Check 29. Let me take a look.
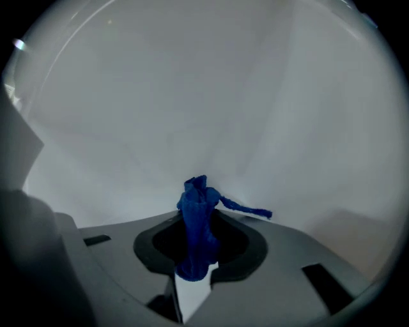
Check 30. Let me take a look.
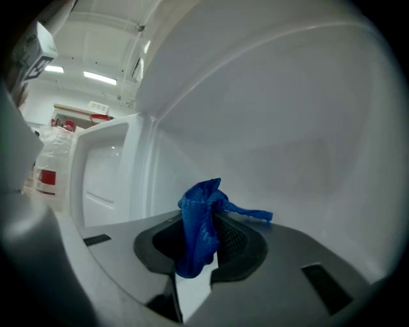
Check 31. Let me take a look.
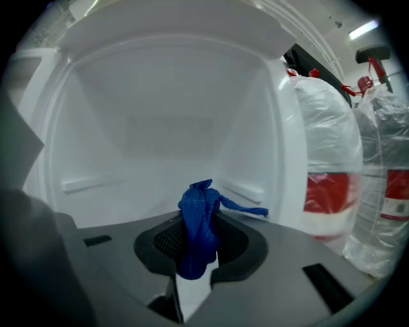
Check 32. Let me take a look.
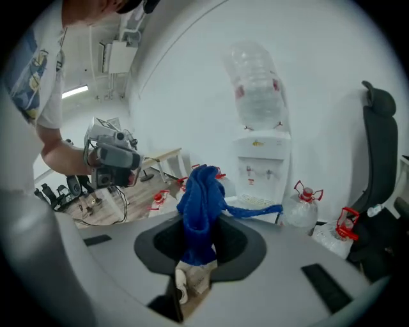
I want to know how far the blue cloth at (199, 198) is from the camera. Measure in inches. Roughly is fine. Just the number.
4
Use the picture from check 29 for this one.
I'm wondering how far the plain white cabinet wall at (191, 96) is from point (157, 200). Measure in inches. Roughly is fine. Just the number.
7
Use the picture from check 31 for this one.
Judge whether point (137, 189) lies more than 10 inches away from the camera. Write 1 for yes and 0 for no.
0
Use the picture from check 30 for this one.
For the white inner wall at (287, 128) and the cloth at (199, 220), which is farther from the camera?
white inner wall
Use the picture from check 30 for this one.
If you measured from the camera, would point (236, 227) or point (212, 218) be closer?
point (236, 227)
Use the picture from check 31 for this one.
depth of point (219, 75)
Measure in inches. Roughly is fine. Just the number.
8
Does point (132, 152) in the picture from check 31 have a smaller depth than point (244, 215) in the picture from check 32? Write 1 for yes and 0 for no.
0
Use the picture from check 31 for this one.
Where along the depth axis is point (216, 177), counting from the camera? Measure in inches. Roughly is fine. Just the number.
9
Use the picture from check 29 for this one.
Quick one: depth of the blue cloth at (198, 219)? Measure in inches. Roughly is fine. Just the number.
3
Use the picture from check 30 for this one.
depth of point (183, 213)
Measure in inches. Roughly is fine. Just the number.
3
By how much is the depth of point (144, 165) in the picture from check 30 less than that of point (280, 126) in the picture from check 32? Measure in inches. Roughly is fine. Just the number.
12
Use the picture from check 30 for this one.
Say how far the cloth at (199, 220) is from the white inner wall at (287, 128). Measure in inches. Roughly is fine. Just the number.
8
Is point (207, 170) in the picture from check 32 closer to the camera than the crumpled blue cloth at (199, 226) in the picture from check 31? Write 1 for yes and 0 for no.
0
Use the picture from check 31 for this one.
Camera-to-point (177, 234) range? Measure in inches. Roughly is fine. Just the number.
3
